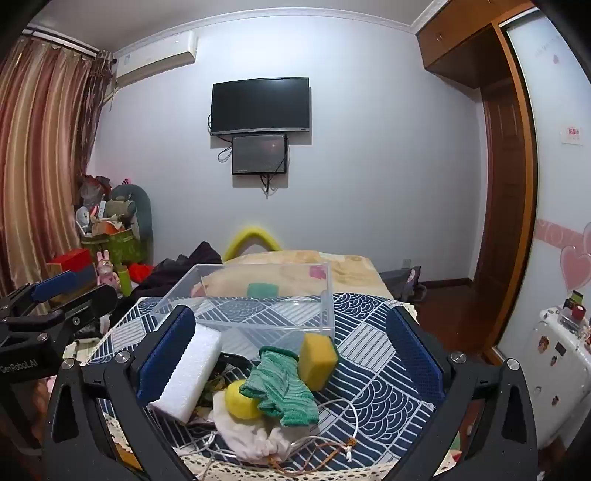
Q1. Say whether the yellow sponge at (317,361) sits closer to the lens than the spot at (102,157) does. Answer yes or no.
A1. yes

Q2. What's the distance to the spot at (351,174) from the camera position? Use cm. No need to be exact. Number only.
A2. 159

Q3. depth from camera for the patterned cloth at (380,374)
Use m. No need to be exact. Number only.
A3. 0.24

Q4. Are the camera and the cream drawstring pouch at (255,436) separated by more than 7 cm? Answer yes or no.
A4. yes

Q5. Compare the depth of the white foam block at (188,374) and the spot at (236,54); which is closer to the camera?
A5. white foam block at (188,374)

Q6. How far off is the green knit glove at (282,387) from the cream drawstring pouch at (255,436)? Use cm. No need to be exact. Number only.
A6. 6

